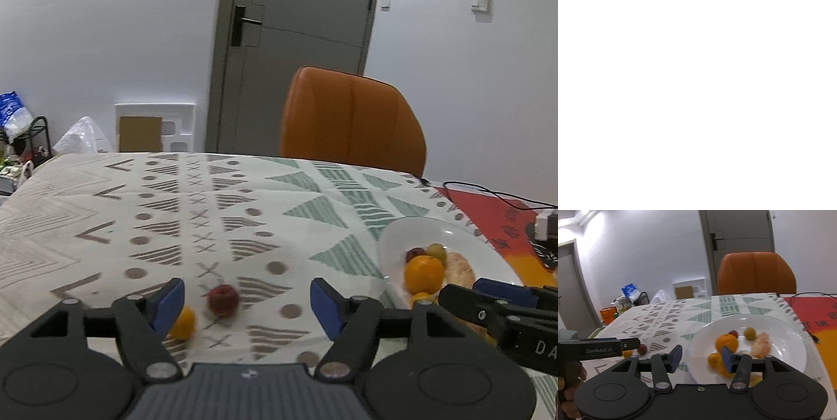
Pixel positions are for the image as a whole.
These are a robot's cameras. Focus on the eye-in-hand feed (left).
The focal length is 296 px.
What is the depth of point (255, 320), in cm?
22.5
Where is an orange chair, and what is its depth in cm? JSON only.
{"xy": [350, 122], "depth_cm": 77.4}
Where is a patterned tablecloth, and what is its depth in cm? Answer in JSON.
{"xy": [172, 206], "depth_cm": 34.4}
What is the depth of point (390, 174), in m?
0.530
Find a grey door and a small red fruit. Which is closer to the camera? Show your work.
Grey door: pixel (299, 47), depth ≈ 147.3 cm
Small red fruit: pixel (222, 300), depth ≈ 21.8 cm
Compare the depths: 21.8 < 147.3
Closer to the camera: small red fruit
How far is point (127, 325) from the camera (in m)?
0.078
